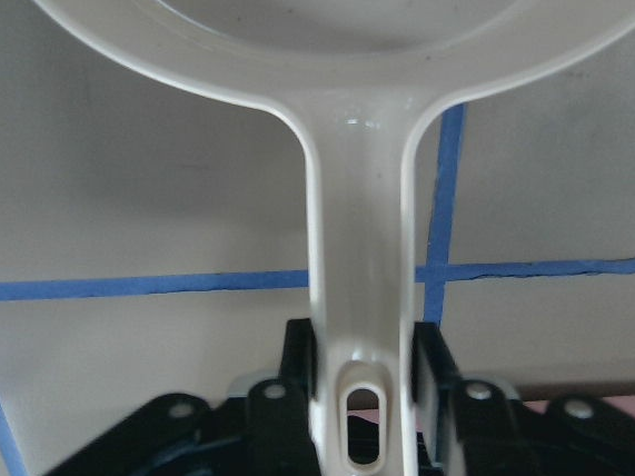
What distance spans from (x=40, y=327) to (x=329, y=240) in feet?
0.555

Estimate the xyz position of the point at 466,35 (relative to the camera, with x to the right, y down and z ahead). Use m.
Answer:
(0.050, -0.069, 0.174)

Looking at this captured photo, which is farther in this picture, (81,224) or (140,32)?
(81,224)

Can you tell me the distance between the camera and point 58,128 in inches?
8.30

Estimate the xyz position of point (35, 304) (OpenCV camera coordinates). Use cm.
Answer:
(-13.1, 3.1, 23.9)

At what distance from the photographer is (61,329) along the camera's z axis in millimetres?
245

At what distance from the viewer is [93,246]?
23.1cm

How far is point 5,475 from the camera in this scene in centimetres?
27.5

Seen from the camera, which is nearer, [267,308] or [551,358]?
[267,308]

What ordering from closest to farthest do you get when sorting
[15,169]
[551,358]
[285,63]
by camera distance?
[285,63] < [15,169] < [551,358]

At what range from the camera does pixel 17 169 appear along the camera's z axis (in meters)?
0.216

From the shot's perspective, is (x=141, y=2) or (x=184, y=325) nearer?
(x=141, y=2)

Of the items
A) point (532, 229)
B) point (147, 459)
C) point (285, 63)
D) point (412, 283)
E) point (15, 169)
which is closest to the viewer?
point (147, 459)

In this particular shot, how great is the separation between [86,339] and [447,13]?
212 millimetres

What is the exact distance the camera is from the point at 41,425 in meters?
0.264

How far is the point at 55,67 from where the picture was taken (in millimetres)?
202

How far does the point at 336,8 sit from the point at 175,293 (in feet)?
0.472

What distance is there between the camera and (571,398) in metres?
0.103

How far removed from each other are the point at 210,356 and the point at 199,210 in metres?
0.076

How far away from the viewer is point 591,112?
0.742 ft

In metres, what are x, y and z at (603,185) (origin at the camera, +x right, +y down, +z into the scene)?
(0.133, -0.025, 0.238)

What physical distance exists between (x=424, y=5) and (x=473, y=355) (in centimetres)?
17.4

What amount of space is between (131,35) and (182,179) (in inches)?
3.26
